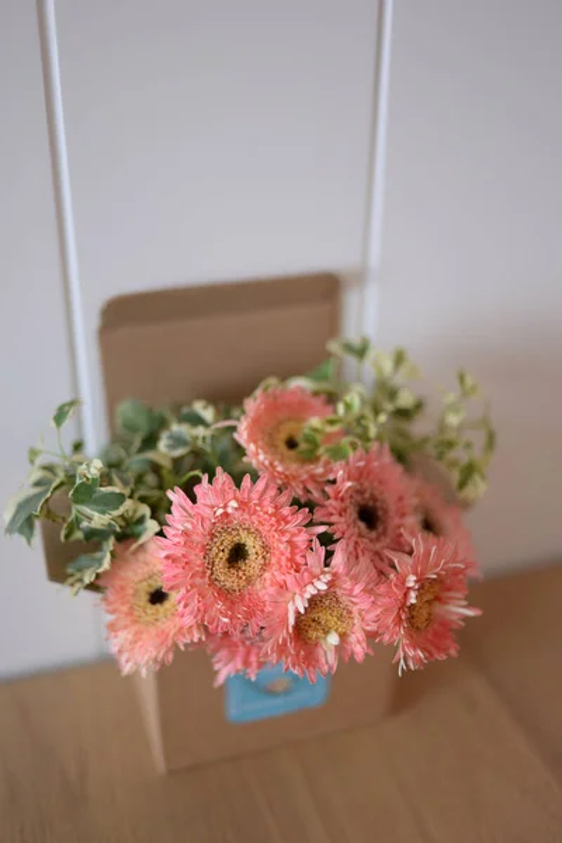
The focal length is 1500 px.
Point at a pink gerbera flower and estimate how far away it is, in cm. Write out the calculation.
Pixel: (231, 551)
Edges: (190, 625), (266, 476)
Span in pixels = √((266 - 190)² + (625 - 476)²) = 167 px
Real span ≈ 9.7 cm
Depth = focal length · real span / span in pixels = 1500 · 9.7 / 167 = 87.1 cm
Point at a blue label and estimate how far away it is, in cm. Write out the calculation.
Pixel: (271, 694)
Edges: (225, 700), (329, 687)
Span in pixels = √((329 - 225)² + (700 - 687)²) = 105 px
Real span ≈ 7.2 cm
Depth = focal length · real span / span in pixels = 1500 · 7.2 / 105 = 102.9 cm
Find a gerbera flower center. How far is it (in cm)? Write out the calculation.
Pixel: (236, 557)
Edges: (228, 592), (243, 524)
Span in pixels = √((243 - 228)² + (592 - 524)²) = 70 px
Real span ≈ 4.0 cm
Depth = focal length · real span / span in pixels = 1500 · 4.0 / 70 = 85.7 cm
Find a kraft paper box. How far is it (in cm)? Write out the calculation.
Pixel: (225, 371)
Edges: (208, 287), (250, 750)
Span in pixels = √((250 - 208)² + (750 - 287)²) = 465 px
Real span ≈ 32.5 cm
Depth = focal length · real span / span in pixels = 1500 · 32.5 / 465 = 104.8 cm
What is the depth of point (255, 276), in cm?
104.7
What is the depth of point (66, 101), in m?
0.951
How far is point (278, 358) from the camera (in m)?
1.080
